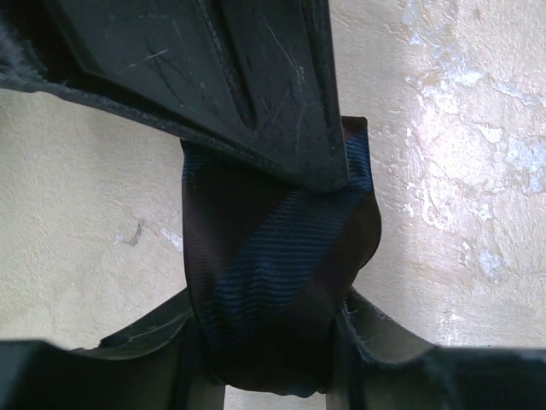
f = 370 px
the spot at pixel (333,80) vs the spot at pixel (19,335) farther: the spot at pixel (19,335)
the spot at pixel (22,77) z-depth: 3.0 inches
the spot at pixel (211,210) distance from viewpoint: 3.9 inches
